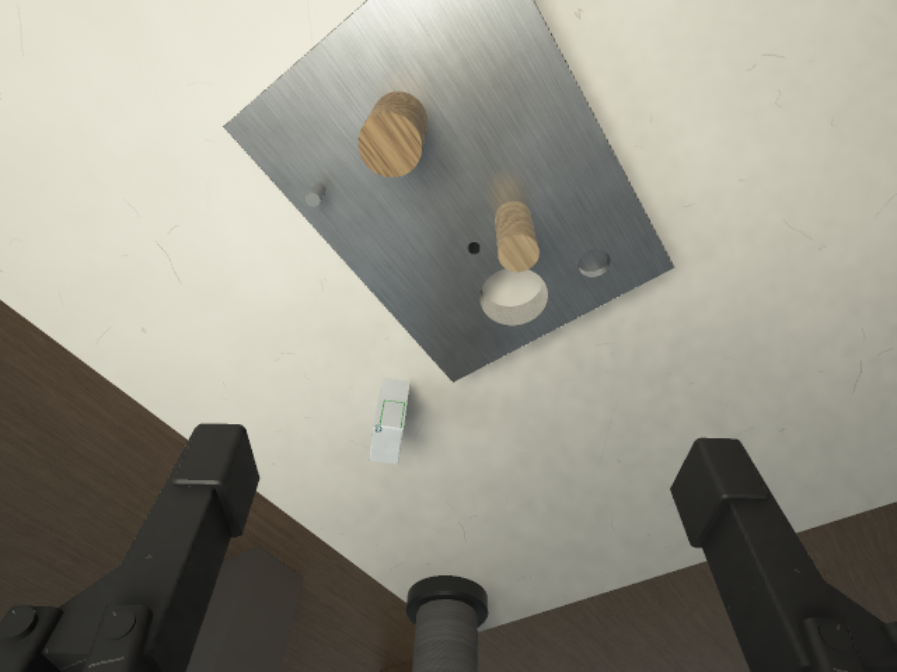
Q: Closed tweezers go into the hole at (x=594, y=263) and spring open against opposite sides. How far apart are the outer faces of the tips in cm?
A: About 1.9 centimeters.
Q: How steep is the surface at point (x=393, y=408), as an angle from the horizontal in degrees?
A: About 90°.
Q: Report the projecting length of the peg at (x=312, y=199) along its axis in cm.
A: About 1.6 centimeters.
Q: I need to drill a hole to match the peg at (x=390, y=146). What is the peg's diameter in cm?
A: About 3.0 centimeters.
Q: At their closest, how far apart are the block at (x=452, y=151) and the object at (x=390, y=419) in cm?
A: About 3.9 centimeters.
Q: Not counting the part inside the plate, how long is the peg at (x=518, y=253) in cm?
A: About 4.6 centimeters.
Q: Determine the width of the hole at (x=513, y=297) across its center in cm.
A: About 4.4 centimeters.
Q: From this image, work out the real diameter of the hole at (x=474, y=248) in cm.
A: About 0.8 centimeters.
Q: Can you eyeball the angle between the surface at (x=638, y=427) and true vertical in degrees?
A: About 90°.
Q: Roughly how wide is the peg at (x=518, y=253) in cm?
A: About 2.2 centimeters.
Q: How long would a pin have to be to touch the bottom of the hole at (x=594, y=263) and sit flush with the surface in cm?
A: About 0.7 centimeters.
